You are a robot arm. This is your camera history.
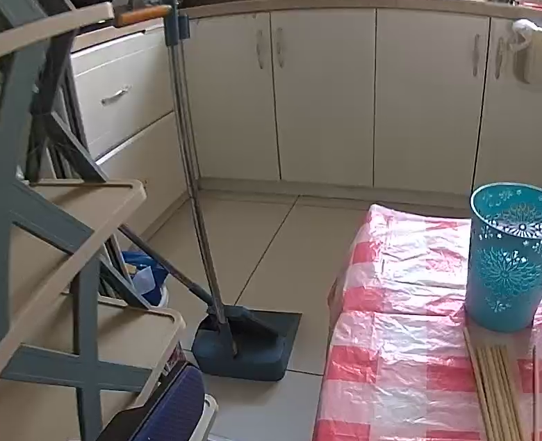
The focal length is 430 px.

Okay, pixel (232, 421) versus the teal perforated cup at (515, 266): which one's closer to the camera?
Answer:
the teal perforated cup at (515, 266)
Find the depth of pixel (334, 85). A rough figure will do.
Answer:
about 143 cm
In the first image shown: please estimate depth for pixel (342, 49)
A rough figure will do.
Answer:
about 135 cm
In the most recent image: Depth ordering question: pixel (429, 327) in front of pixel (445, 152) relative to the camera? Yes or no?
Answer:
yes
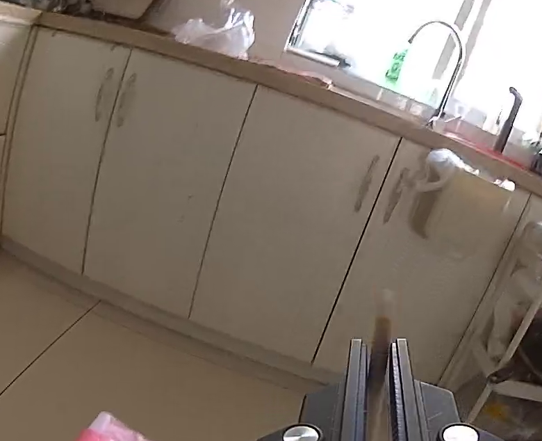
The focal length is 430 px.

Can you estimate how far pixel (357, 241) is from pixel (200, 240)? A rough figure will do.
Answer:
about 41 cm
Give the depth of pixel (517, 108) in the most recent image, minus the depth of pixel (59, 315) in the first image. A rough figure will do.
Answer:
77 cm
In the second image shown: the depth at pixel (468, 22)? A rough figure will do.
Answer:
about 139 cm
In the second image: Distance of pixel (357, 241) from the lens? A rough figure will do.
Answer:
about 104 cm
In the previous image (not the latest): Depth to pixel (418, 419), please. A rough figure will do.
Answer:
about 39 cm
